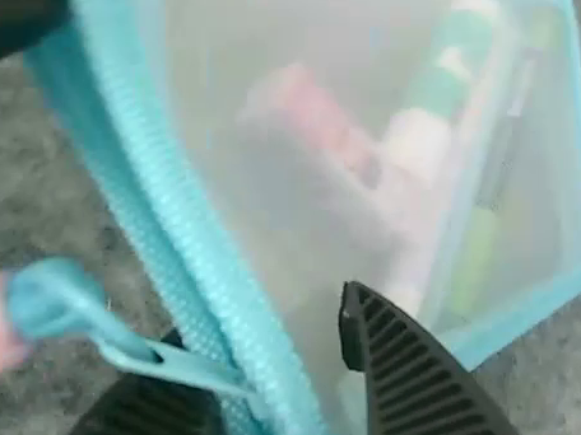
the pale green pen at column 483, row 249 depth estimate	21.5 centimeters
depth excess of the spot at pixel column 463, row 148 over the spot at pixel column 289, row 286	3.0 centimeters
the spot at pixel column 379, row 201 observed depth	20.2 centimeters
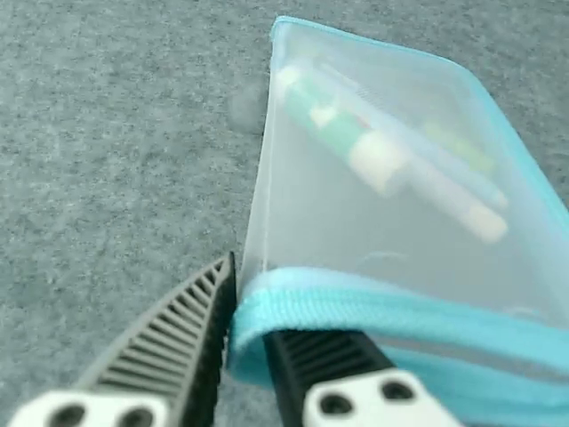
the pouch at column 372, row 231 depth estimate	18.3 centimeters
the spot at pixel column 155, row 24 observed depth	24.0 centimeters
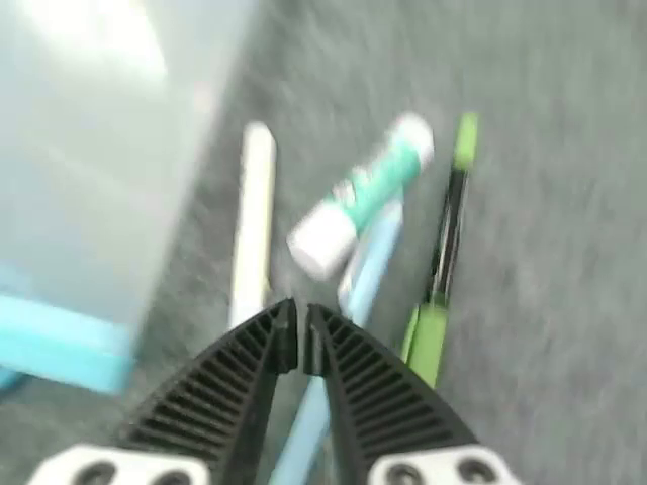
the green pen at column 449, row 223 depth estimate	21.4 centimeters
the spot at pixel column 570, row 260 observed depth	23.7 centimeters
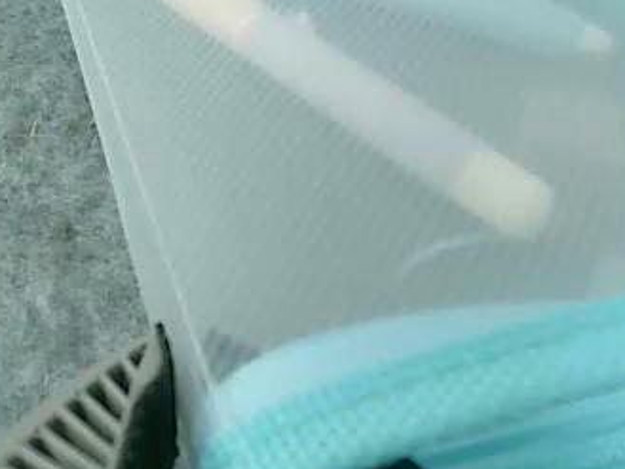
the spot at pixel column 19, row 466 depth estimate	9.4 centimeters
the highlighter at column 320, row 73 observed depth	18.7 centimeters
